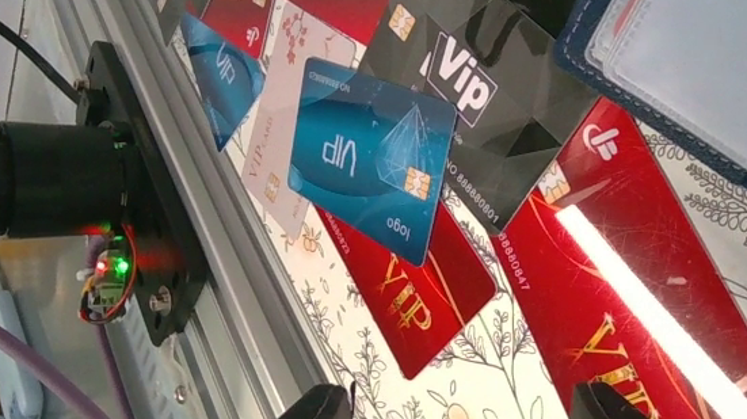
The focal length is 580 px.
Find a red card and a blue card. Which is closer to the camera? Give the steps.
Red card: at (639, 327), depth ≈ 14.0 cm
Blue card: at (372, 128), depth ≈ 20.4 cm
Compare the depths: 14.0 < 20.4
Closer to the camera: red card
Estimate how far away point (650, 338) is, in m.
0.138
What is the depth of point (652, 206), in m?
0.137
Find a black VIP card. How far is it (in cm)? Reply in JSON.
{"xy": [460, 46], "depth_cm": 17.5}
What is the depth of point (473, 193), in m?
0.173
